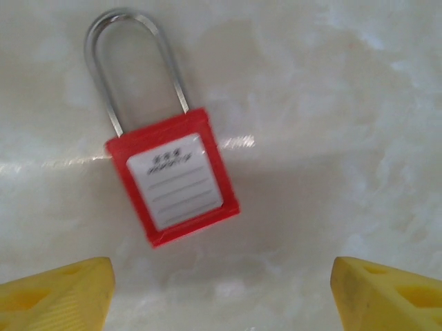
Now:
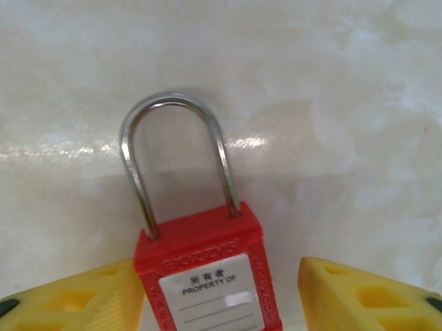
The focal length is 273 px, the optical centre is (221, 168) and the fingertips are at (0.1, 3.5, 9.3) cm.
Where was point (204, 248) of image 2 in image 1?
[162, 129]
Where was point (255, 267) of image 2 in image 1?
[206, 145]
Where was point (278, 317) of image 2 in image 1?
[233, 196]
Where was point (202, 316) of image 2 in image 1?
[167, 193]
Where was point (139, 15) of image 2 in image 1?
out of view
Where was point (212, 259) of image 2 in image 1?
[169, 139]
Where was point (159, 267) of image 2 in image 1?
[127, 148]
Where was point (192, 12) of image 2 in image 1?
out of view
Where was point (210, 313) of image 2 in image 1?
[174, 190]
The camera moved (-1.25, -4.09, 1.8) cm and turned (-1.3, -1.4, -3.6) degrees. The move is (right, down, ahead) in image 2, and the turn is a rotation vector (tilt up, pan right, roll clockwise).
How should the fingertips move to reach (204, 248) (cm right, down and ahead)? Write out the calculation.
Match in image 1: (162, 129)
Lens distortion: small
With the camera's turn undone = (162, 129) rotated by (1.3, 1.4, 3.6) degrees = (171, 119)
Parallax in y = 119 - 248 = -129 px
Pixels from centre = 119 - 168 = -49 px
Depth = (focal length * move down - pixels from centre * move ahead) / parallax = (273 * (-4.09) - (-49) * 1.8) / (-129) = (-1116.57 - (-88.2)) / (-129) = -1028.37 / (-129) = 8.0 cm
Right of the camera = (x - centre x) * depth / focal length = (204 - 221) * 8.0 / 273 = -0.5 cm
Down from the camera = (y - centre y) * depth / focal length = (248 - 168) * 8.0 / 273 = 2.3 cm
Offset = (right, down, depth) - fingertips = (-0.5, 2.3, 8.0) - (0.1, 3.5, 9.3) = (-0.6, -1.2, -1.3) cm
Between the fingers? maybe
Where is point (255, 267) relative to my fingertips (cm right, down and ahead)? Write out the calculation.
Match in image 1: (206, 145)
Lens distortion: small
With the camera's turn undone = (206, 145) rotated by (1.3, 1.4, 3.6) degrees = (214, 138)
Parallax in y = 138 - 267 = -129 px
Pixels from centre = 138 - 168 = -30 px
Depth = (focal length * move down - pixels from centre * move ahead) / parallax = (273 * (-4.09) - (-30) * 1.8) / (-129) = (-1116.57 - (-54)) / (-129) = -1062.57 / (-129) = 8.2 cm
Right of the camera = (x - centre x) * depth / focal length = (255 - 221) * 8.2 / 273 = 1.0 cm
Down from the camera = (y - centre y) * depth / focal length = (267 - 168) * 8.2 / 273 = 3.0 cm
Offset = (right, down, depth) - fingertips = (1.0, 3.0, 8.2) - (0.1, 3.5, 9.3) = (0.9, -0.5, -1.1) cm
Between the fingers? yes
